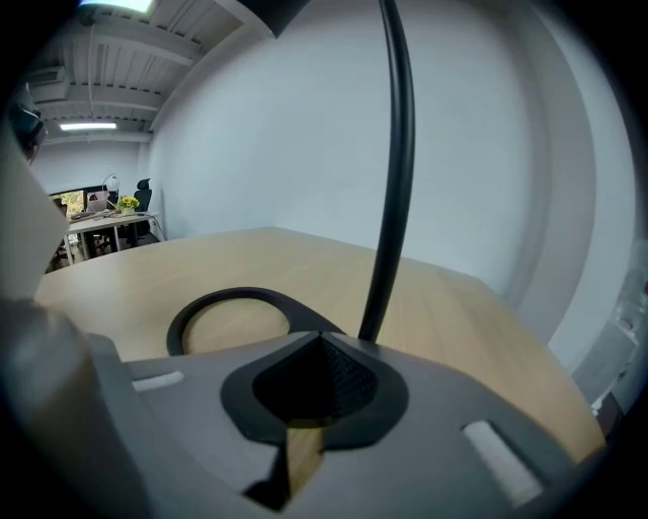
**Question:** In this image, which is closer: the surface at (368, 127) or the surface at (256, 199)? Return JSON.
**Answer:** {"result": "surface at (368, 127)"}

**Question:** Please report the distance between the lens and the surface at (214, 166). Give it in m. Return JSON.
**Answer:** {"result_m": 1.27}

**Question:** Tell me how far into the scene the surface at (223, 162) sits, measured from the camera. Give it in m. Return JSON.
**Answer:** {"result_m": 1.22}

**Question:** What's the range from the camera to the surface at (209, 213), in m? Return JSON.
**Answer:** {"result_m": 1.55}

